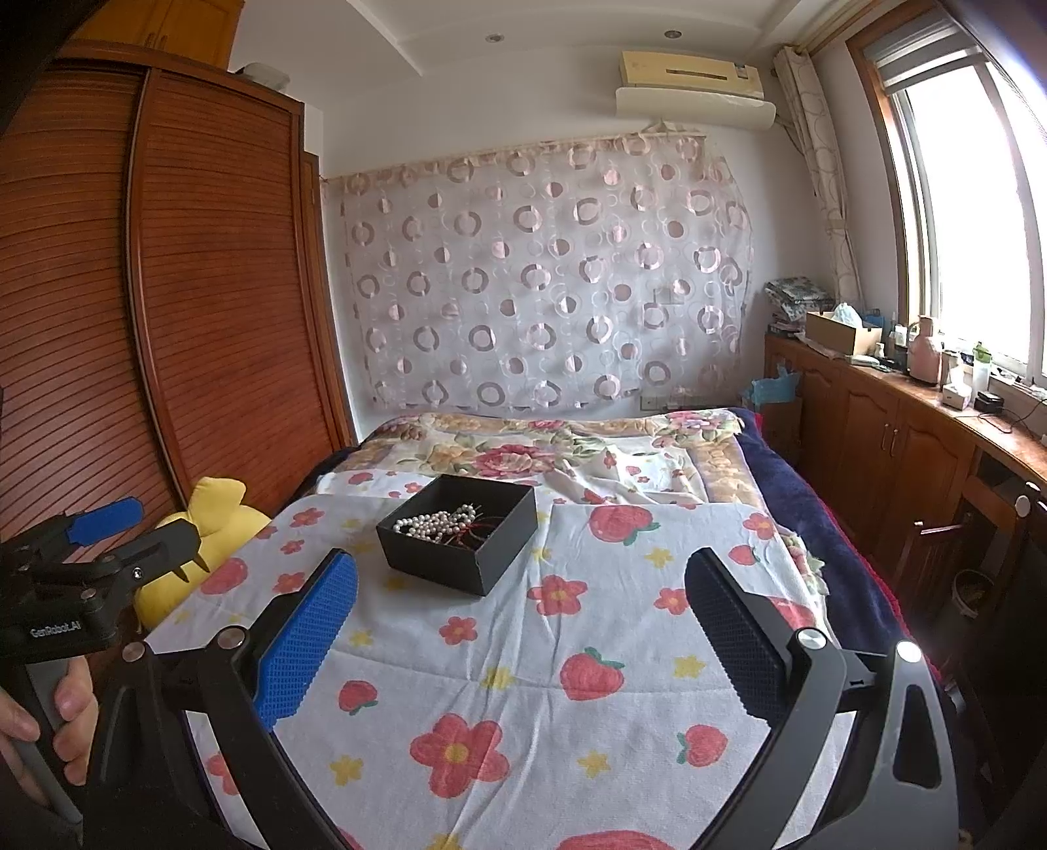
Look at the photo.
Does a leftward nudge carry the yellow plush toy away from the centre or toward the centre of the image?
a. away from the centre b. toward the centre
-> a.
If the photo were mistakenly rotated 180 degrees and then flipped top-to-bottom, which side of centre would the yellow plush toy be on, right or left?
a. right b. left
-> a.
